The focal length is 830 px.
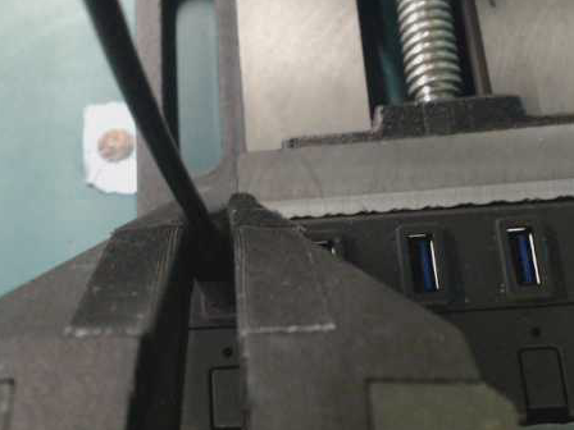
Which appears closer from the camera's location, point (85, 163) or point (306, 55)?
point (306, 55)

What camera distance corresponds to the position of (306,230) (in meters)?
0.18

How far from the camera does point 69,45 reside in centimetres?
26.0

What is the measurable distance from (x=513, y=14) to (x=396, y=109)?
5.4 centimetres

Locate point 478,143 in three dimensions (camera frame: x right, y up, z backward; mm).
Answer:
(42, 16, -187)

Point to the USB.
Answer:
[212, 264]

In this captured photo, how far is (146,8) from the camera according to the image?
0.837ft

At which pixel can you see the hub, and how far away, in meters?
[547,264], 0.175 meters

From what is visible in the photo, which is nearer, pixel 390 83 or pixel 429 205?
pixel 429 205

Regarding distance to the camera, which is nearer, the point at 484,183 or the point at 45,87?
the point at 484,183

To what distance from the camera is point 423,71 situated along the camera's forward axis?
0.20 m

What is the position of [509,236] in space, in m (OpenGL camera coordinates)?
(0.047, -0.004, -0.179)

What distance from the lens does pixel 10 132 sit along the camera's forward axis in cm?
25.0

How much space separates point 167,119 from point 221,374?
93 millimetres

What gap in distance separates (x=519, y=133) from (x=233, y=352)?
79mm

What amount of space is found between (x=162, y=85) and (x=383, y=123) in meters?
0.08

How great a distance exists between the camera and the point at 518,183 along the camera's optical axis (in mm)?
184

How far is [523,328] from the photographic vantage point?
17.2 cm

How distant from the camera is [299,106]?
22.0 centimetres
